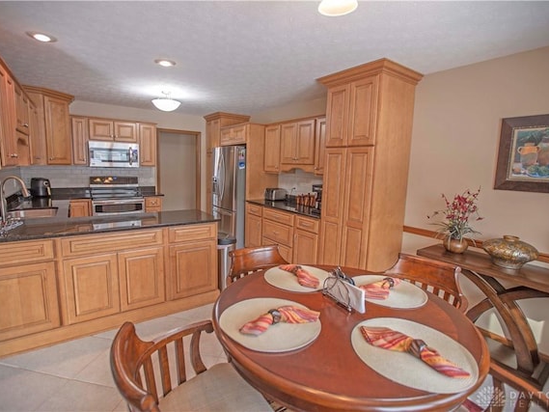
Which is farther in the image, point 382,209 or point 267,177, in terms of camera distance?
point 267,177

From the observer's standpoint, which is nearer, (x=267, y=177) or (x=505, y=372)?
(x=505, y=372)

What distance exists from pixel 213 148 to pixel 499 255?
451 cm

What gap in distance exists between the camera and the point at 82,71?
3.07m

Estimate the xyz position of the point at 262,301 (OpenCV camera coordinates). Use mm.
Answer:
(-52, 430, 1308)

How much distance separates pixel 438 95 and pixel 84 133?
4824 millimetres

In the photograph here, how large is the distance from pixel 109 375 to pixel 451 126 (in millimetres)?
3383

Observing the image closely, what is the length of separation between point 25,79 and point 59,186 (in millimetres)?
1773

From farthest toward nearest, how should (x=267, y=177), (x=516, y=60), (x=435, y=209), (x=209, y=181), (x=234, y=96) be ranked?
1. (x=209, y=181)
2. (x=267, y=177)
3. (x=234, y=96)
4. (x=435, y=209)
5. (x=516, y=60)

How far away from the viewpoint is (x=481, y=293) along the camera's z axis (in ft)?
8.34

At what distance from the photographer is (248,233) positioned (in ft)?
14.7

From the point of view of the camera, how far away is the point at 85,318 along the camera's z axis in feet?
7.63

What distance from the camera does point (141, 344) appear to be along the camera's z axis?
1.04m

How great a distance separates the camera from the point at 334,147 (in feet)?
10.0

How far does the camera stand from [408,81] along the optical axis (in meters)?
2.80

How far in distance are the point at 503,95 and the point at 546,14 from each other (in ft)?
2.31

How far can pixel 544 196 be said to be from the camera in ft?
7.14

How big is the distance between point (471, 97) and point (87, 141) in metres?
5.03

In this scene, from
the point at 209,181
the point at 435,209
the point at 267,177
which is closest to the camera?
the point at 435,209

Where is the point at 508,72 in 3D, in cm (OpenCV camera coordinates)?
(187, -106, 232)

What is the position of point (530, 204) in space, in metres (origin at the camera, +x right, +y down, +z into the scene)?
(1.98, -0.01, 2.25)

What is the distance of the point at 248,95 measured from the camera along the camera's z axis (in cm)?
384

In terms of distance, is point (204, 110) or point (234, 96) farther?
point (204, 110)
